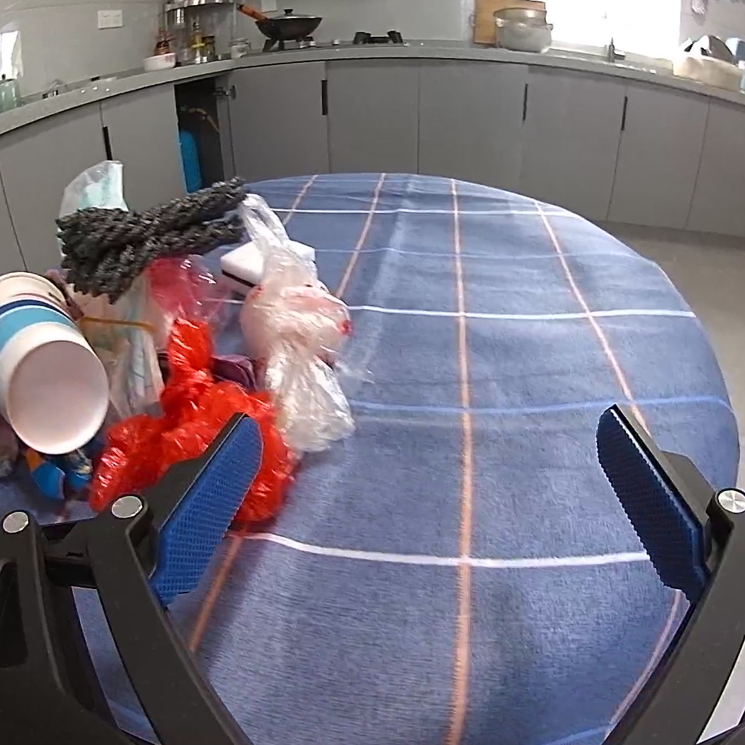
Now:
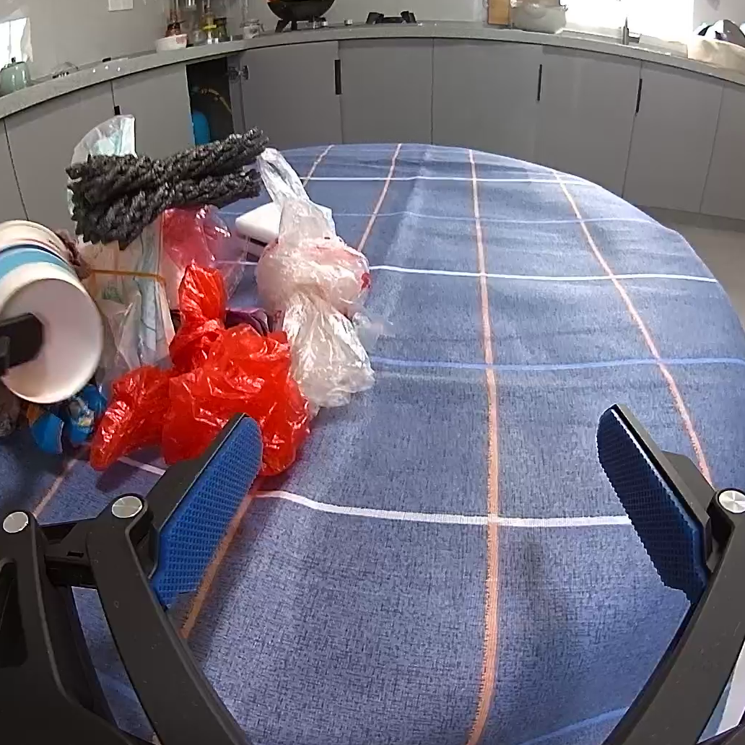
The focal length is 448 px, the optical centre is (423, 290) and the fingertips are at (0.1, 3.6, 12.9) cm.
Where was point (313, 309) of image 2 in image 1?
[296, 357]
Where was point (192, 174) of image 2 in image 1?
[177, 225]
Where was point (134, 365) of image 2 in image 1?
[125, 413]
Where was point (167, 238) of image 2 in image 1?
[154, 284]
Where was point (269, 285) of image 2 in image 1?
[253, 334]
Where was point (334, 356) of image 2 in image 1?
[316, 406]
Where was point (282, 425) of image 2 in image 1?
[268, 475]
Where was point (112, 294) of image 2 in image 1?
[102, 342]
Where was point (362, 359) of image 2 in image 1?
[342, 407]
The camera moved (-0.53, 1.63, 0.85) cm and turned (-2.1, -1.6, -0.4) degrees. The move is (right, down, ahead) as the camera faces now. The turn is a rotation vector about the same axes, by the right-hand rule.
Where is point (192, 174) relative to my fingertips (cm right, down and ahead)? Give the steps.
Match in image 1: (177, 225)
Lens distortion: too large to triangulate
Depth: about 19.9 cm
Right of the camera: about -11.7 cm
Down from the camera: about -5.9 cm
From the fingertips = (right, down, depth) - fingertips = (-11.7, -5.9, 19.9) - (0.1, 3.6, 12.9) = (-11.8, -9.5, 7.0) cm
Between the fingers? no
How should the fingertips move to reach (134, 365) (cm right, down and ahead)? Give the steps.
Match in image 1: (125, 413)
Lens distortion: too large to triangulate
Depth: about 17.5 cm
Right of the camera: about -13.5 cm
Down from the camera: about 3.5 cm
From the fingertips = (right, down, depth) - fingertips = (-13.5, 3.5, 17.5) - (0.1, 3.6, 12.9) = (-13.6, -0.1, 4.6) cm
Between the fingers? no
